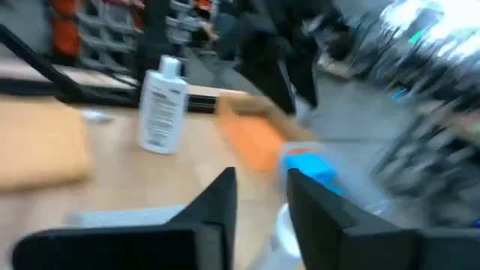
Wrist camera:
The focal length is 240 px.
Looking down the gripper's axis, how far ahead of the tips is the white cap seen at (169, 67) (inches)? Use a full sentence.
The along-axis distance from the fingertips to the white cap seen at (169, 67) works out to 12.4 in.
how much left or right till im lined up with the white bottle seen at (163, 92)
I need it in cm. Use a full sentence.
Compared with the fingertips, the white bottle seen at (163, 92) sits off to the side by 14.3 cm to the left.
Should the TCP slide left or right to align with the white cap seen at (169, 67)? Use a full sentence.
The white cap seen at (169, 67) is positioned to the gripper's left.
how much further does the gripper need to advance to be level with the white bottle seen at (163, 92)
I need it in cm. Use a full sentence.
The approach depth from the fingertips to the white bottle seen at (163, 92) is about 31.1 cm.
